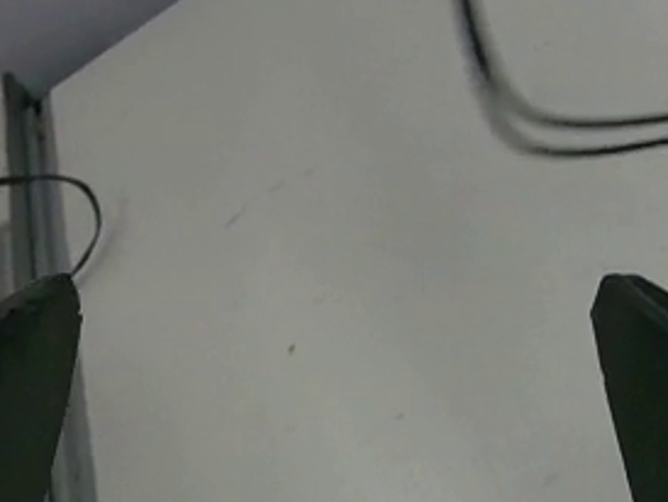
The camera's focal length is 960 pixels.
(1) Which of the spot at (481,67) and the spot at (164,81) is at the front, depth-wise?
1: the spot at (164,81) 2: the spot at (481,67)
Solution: 2
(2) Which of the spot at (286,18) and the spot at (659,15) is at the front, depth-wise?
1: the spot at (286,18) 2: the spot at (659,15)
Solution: 2
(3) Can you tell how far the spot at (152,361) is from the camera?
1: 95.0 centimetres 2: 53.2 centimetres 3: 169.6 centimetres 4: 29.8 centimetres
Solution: 2
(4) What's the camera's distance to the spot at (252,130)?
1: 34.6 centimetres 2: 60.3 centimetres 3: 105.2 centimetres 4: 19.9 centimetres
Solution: 2
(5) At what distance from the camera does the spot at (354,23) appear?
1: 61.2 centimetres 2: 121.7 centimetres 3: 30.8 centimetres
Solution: 1
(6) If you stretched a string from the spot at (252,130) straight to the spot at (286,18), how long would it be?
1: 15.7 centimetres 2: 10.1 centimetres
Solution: 2
